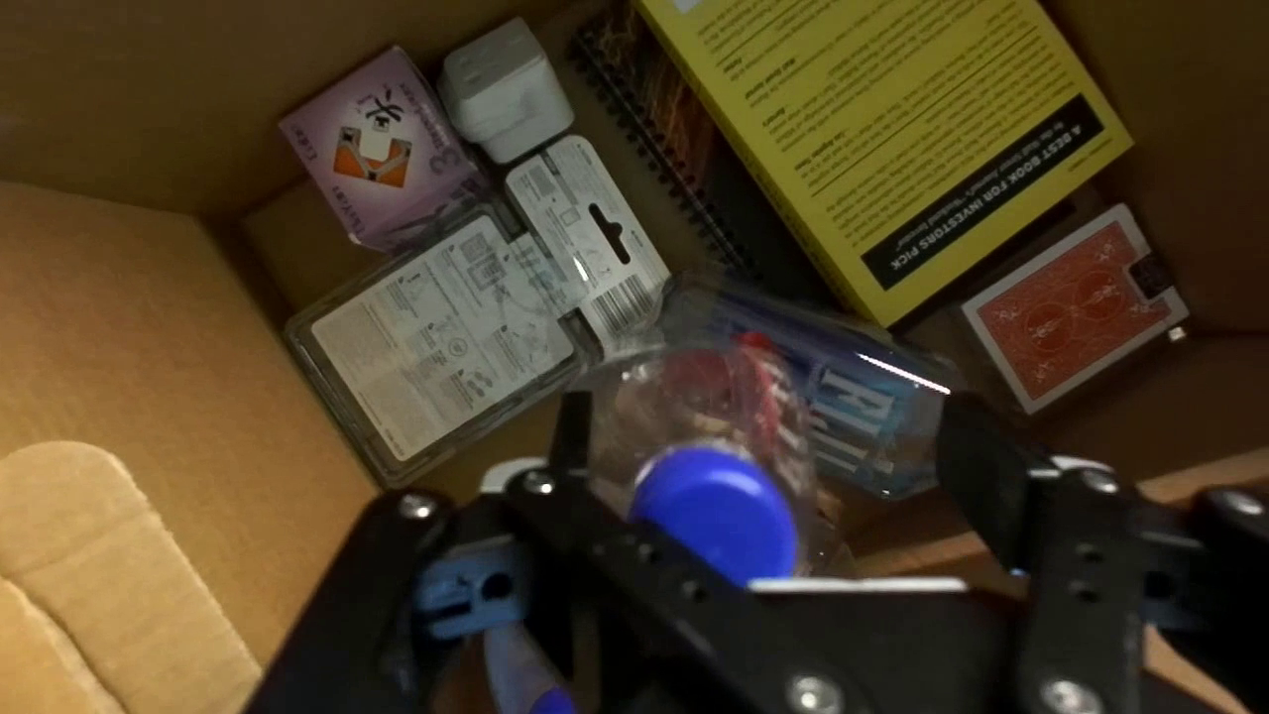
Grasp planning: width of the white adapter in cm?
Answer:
5.0 centimeters.
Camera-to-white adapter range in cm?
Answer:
31.3 centimeters.
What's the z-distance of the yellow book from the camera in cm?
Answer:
32.9 centimeters.
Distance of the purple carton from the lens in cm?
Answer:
31.0 centimeters.
